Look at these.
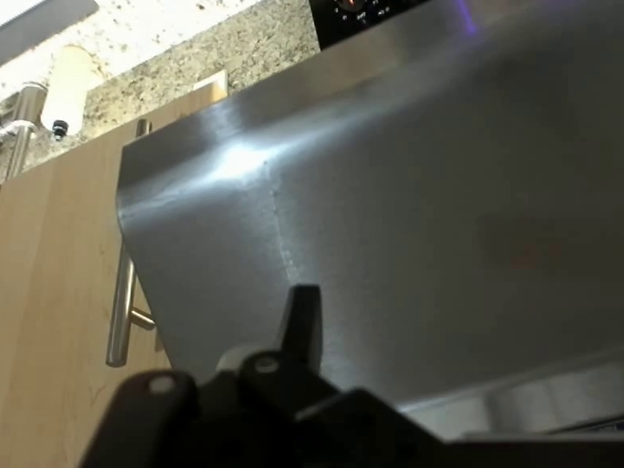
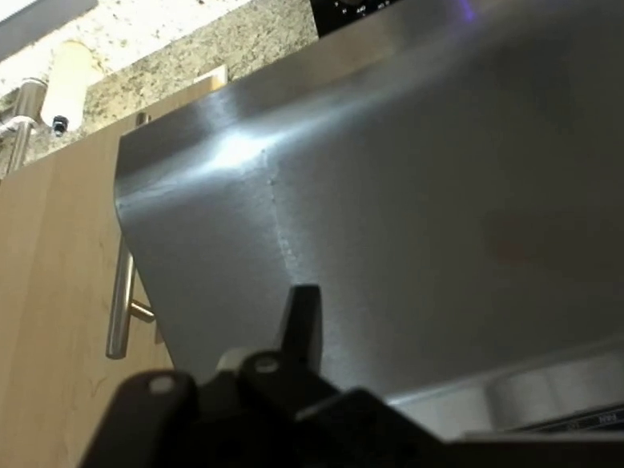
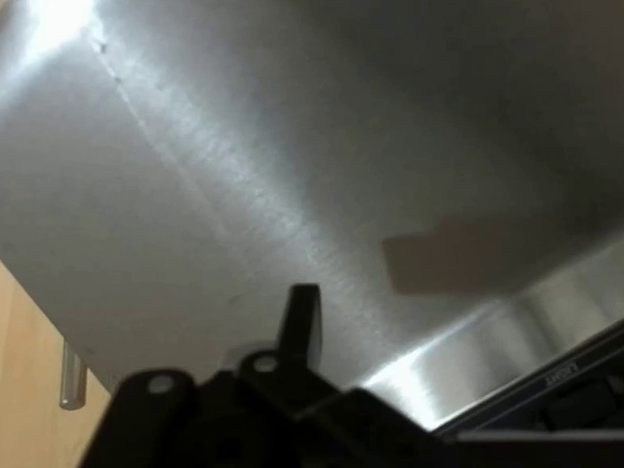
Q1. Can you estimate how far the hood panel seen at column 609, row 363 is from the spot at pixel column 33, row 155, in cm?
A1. 17.4 centimeters

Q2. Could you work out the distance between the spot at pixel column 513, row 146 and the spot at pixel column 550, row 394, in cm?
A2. 7.5 centimeters

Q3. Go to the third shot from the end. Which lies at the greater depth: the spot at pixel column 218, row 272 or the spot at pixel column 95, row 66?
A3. The spot at pixel column 95, row 66

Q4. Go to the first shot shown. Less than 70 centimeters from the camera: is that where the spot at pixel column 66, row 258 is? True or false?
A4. True

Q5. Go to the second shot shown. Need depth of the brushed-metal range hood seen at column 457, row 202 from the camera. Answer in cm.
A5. 21.5 centimeters

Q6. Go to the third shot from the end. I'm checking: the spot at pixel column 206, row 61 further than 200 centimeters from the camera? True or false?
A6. False

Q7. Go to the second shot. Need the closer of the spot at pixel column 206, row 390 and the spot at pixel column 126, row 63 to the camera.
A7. The spot at pixel column 206, row 390

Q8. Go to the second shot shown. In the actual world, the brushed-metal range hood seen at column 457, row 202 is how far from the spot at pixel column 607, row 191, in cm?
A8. 5.4 centimeters

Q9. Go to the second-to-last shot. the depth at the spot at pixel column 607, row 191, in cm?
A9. 20.4 centimeters

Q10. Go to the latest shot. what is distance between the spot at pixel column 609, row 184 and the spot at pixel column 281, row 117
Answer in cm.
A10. 9.7 centimeters

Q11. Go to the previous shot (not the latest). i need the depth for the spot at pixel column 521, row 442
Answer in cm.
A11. 9.2 centimeters

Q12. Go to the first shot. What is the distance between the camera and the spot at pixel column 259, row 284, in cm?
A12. 24.9 centimeters

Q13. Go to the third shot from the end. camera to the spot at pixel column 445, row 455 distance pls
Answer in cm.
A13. 8.1 centimeters

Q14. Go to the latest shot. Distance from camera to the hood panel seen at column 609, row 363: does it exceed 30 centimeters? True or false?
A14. False

